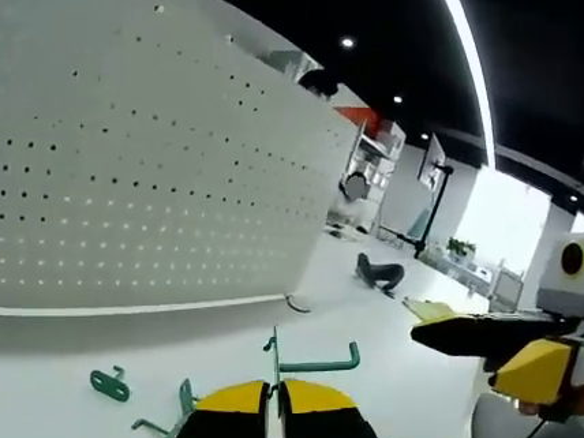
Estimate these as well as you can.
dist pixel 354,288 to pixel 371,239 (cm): 118.5
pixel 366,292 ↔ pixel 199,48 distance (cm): 73.6
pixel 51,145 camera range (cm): 20.6
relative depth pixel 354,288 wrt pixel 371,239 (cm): -112.5
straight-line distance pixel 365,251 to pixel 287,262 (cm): 94.1
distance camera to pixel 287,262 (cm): 54.1
